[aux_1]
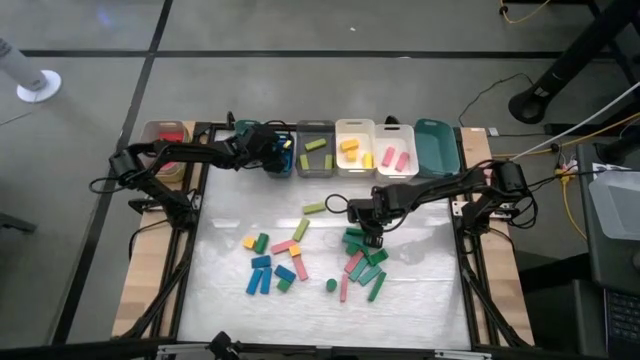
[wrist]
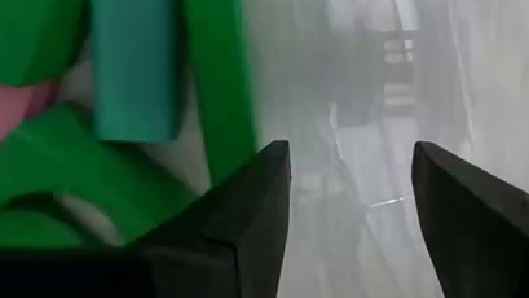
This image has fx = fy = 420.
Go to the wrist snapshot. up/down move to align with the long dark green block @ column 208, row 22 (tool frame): up: 1.3 inches
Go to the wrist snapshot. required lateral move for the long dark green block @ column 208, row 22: left
